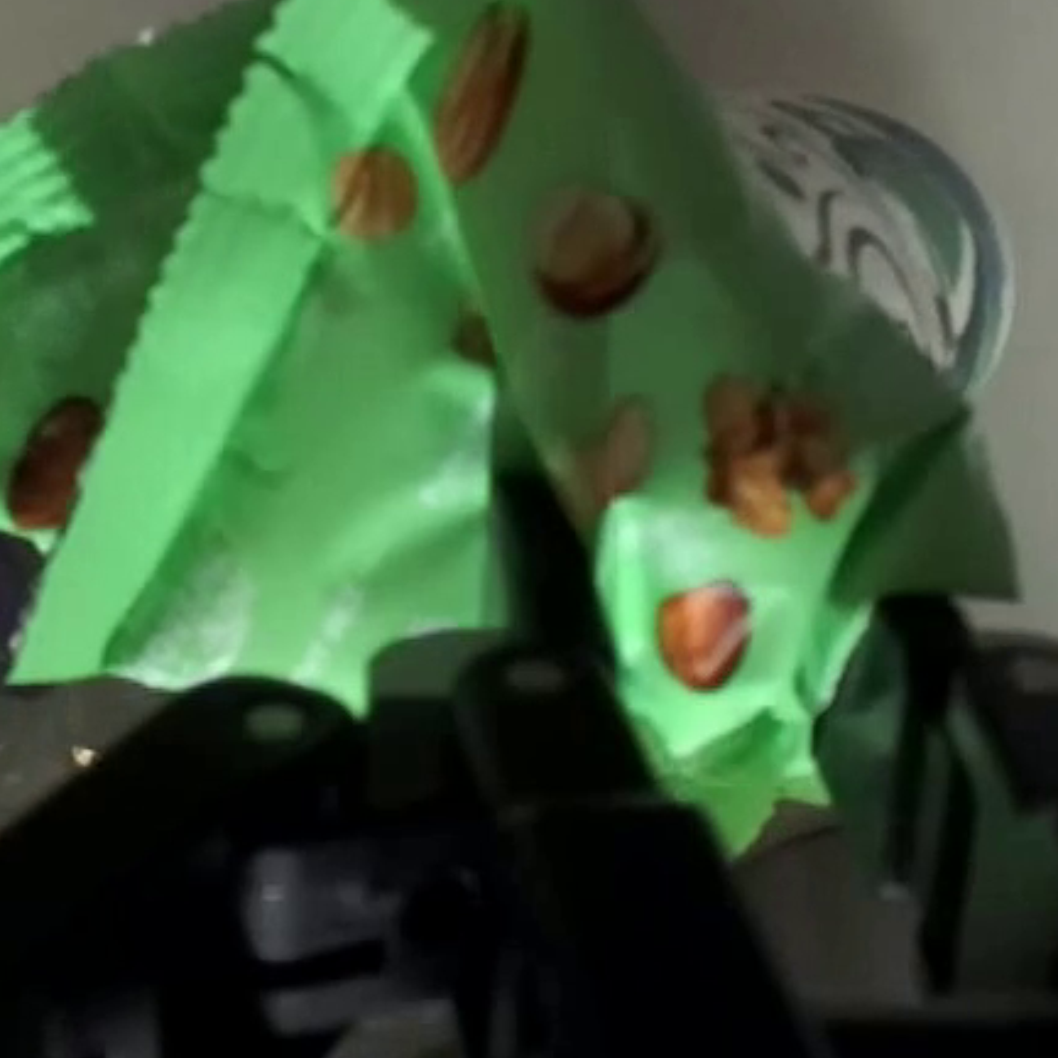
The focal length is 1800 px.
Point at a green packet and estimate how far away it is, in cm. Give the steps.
Position in the image: (476, 170)
Edge pixels: (188, 220), (1004, 533)
Span in pixels = sqrt((1004 - 188)**2 + (533 - 220)**2) = 874 px
Real span ~ 7.7 cm
Depth = focal length * real span / span in pixels = 1800 * 7.7 / 874 = 15.9 cm
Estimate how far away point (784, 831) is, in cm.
34.6
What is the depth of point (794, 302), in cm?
15.4
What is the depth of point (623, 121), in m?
0.16
